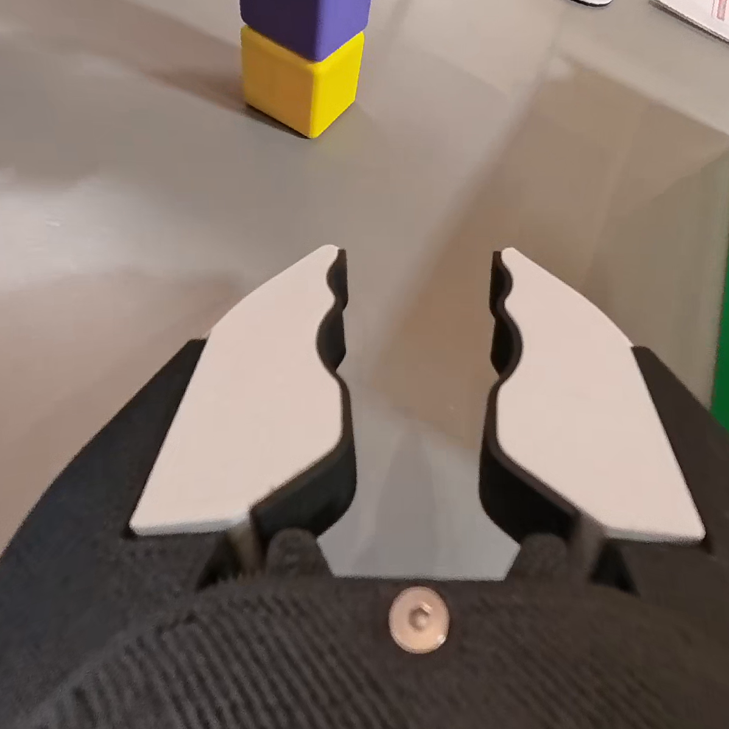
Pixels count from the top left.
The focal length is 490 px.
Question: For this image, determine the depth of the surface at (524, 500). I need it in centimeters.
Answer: Approximately 7 cm.

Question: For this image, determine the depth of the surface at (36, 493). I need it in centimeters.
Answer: Approximately 17 cm.

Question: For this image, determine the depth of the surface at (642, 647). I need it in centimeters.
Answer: Approximately 5 cm.

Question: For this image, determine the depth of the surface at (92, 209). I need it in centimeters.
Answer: Approximately 20 cm.

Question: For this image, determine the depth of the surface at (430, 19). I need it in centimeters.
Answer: Approximately 29 cm.

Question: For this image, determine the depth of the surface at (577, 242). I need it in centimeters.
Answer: Approximately 23 cm.

